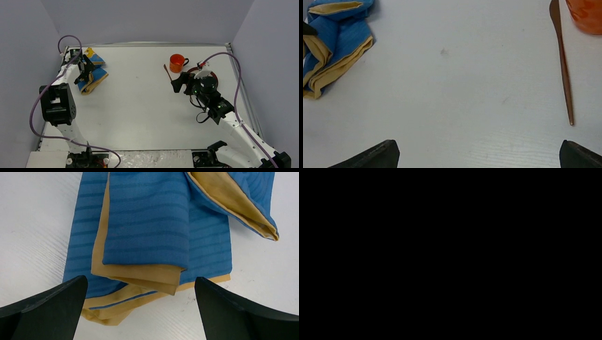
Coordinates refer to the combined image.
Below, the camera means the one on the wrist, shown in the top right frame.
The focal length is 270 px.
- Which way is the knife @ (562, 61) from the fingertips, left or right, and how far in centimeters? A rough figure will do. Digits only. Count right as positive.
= 12
